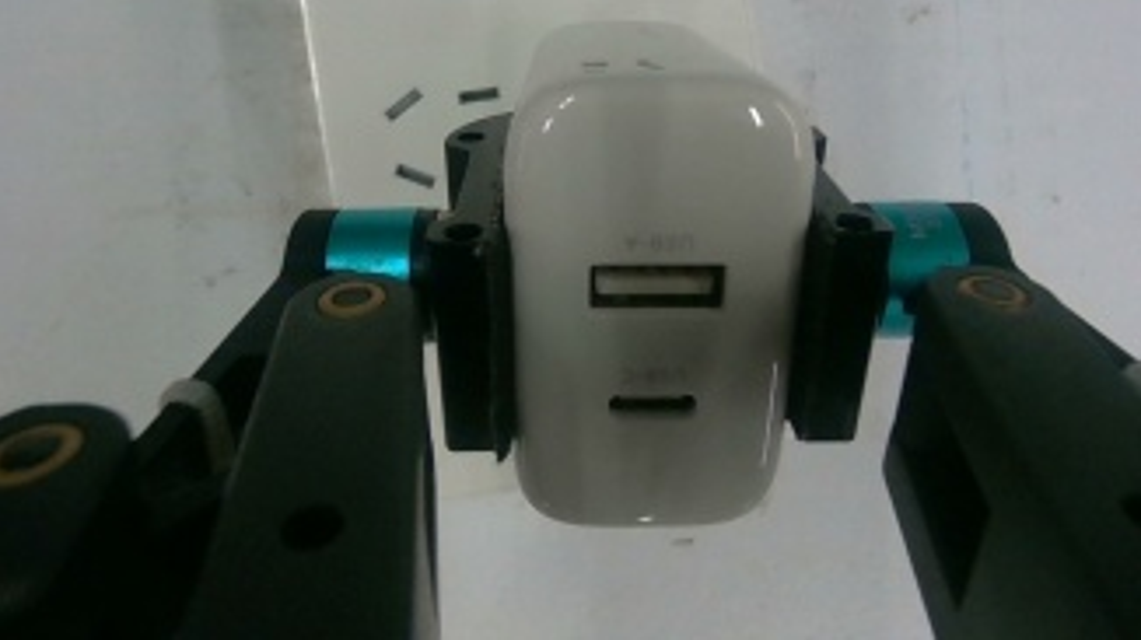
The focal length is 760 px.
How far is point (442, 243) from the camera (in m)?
0.078
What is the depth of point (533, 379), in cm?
8.6
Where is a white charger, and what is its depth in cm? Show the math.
Pixel: (656, 309)
Edges: (512, 274), (799, 274)
Span in pixels = 799 - 512 = 287 px
Real span ≈ 3.1 cm
Depth = focal length × real span / span in pixels = 760 × 3.1 / 287 = 8.2 cm
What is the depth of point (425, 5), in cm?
14.4
